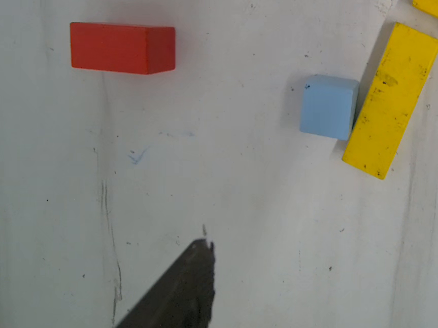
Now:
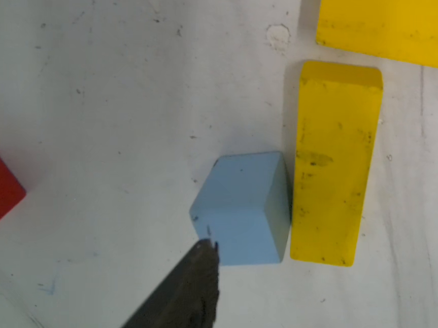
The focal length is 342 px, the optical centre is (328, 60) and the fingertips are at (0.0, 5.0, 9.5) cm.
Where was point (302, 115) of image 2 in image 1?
[389, 46]
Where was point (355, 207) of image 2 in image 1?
[400, 125]
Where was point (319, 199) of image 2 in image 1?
[379, 112]
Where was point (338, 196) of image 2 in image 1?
[392, 113]
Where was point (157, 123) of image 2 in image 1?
[288, 40]
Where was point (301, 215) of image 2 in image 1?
[363, 122]
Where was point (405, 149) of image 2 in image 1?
out of view
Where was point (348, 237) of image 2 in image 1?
[389, 150]
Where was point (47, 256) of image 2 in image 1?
[154, 126]
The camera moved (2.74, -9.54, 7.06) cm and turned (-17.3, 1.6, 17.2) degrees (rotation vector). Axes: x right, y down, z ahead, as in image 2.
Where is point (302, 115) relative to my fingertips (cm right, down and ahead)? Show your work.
In image 1: (389, 46)
Lens distortion: small
Without the rotation = (389, 46) rotated by (17.3, -1.6, -17.2) degrees = (360, -78)
Parallax in y = -78 - 115 = -193 px
Pixels from centre = -78 - 60 = -138 px
Depth = (focal length * move down - pixels from centre * move ahead) / parallax = (342 * (-9.54) - (-138) * 7.06) / (-193) = (-3262.68 - (-974.28)) / (-193) = -2288.4 / (-193) = 11.9 cm
Right of the camera = (x - centre x) * depth / focal length = (302 - 328) * 11.9 / 342 = -0.9 cm
Down from the camera = (y - centre y) * depth / focal length = (115 - 60) * 11.9 / 342 = 1.9 cm
Offset = (right, down, depth) - fingertips = (-0.9, 1.9, 11.9) - (0.0, 5.0, 9.5) = (-0.9, -3.1, 2.4) cm
Is that point where the fingertips would close? no
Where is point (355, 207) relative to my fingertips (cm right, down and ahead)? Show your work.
In image 1: (400, 125)
Lens distortion: small
Without the rotation = (400, 125) rotated by (17.3, -1.6, -17.2) degrees = (390, 0)
Parallax in y = 0 - 207 = -207 px
Pixels from centre = 0 - 60 = -60 px
Depth = (focal length * move down - pixels from centre * move ahead) / parallax = (342 * (-9.54) - (-60) * 7.06) / (-207) = (-3262.68 - (-423.6)) / (-207) = -2839.08 / (-207) = 13.7 cm
Right of the camera ≈ 1.1 cm
Down from the camera ≈ 5.5 cm
Offset = (right, down, depth) - fingertips = (1.1, 5.5, 13.7) - (0.0, 5.0, 9.5) = (1.1, 0.5, 4.2) cm
Is that point where the fingertips would close? no
